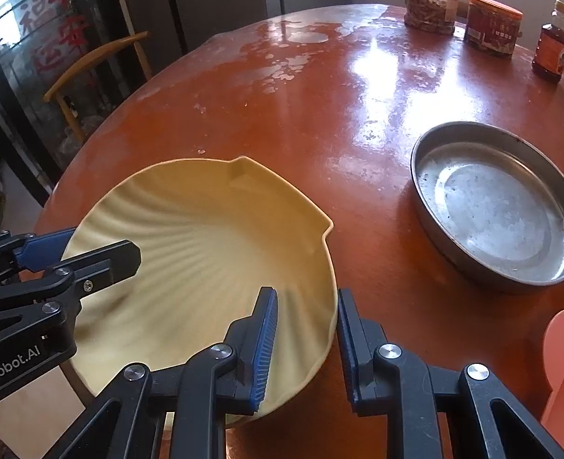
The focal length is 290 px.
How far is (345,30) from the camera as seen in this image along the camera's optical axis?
1.229ft

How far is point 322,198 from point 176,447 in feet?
0.505

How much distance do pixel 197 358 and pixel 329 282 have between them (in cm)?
6.4

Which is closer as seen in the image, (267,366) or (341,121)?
(267,366)

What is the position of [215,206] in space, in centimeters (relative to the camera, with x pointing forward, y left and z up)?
(16.8, 4.0, 1.3)

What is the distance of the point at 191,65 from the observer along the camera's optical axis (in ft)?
1.111

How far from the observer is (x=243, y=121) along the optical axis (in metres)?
0.236

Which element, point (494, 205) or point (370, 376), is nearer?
point (370, 376)

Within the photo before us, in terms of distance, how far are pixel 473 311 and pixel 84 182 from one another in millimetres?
314

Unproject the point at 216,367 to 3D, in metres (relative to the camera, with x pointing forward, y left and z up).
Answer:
(0.073, 0.019, -0.038)

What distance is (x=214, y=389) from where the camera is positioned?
2.57 inches

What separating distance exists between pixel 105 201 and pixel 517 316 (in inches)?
9.72

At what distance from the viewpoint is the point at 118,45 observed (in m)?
0.808

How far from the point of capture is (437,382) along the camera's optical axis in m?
0.066

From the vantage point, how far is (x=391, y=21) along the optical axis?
0.409 m

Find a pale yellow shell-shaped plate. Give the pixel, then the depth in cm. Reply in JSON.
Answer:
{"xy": [201, 247], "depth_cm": 15.7}

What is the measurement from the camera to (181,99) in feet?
0.915

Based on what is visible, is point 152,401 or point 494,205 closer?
point 152,401

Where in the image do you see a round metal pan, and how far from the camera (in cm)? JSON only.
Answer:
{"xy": [498, 205], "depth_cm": 15.4}
